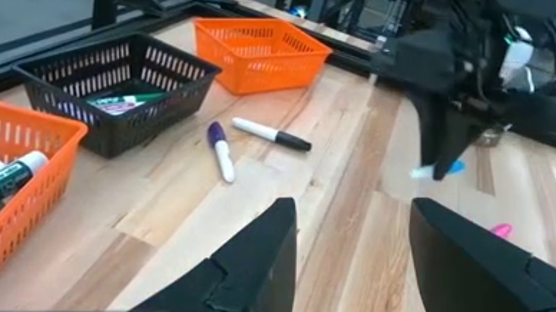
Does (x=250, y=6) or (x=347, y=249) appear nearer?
(x=347, y=249)

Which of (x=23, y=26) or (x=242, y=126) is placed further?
(x=23, y=26)

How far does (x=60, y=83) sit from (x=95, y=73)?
4.1 centimetres

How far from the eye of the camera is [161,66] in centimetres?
51.2

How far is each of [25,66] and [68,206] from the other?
146 millimetres

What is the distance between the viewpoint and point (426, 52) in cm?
35.2

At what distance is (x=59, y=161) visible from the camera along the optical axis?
12.50 inches

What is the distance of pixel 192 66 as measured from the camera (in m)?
0.496

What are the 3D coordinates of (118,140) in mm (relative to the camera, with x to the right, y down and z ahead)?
(-134, -13, 402)

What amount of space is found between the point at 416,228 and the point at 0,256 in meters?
0.274

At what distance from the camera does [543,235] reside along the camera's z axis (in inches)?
18.24

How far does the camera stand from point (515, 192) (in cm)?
52.6

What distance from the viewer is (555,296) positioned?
60 mm

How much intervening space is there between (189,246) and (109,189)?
8.6 cm

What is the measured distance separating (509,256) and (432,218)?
2.1 centimetres

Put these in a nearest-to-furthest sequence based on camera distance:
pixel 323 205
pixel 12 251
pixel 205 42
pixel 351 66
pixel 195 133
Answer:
1. pixel 12 251
2. pixel 323 205
3. pixel 195 133
4. pixel 205 42
5. pixel 351 66

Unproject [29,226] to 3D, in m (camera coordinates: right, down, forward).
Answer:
(-0.160, 0.046, 0.314)

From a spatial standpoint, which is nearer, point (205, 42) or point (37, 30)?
point (205, 42)

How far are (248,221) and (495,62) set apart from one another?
0.803 feet

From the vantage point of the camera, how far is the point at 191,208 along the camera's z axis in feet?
1.259

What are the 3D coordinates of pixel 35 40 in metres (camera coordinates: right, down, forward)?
(-1.247, -0.598, 2.470)

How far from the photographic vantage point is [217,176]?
1.397ft

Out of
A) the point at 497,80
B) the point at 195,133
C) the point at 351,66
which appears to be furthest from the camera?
the point at 351,66
